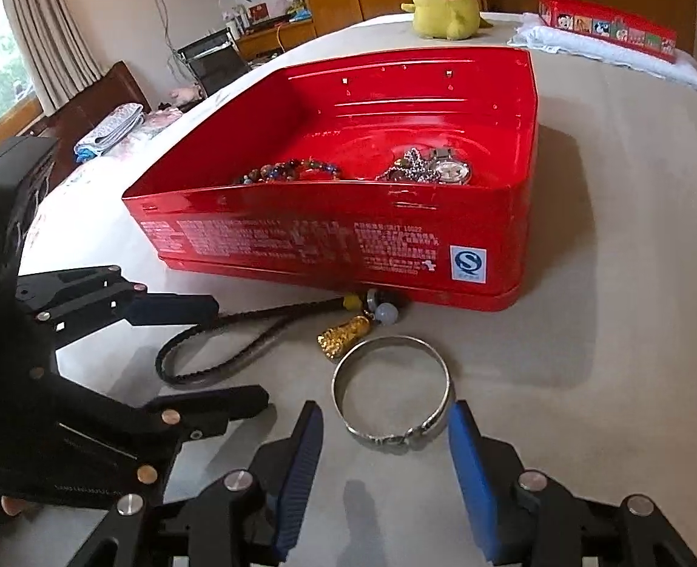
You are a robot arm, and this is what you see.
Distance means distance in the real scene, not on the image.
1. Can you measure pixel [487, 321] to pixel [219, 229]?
about 145 millimetres
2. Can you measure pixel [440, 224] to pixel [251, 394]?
about 105 millimetres
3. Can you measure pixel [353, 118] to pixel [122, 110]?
about 2335 millimetres
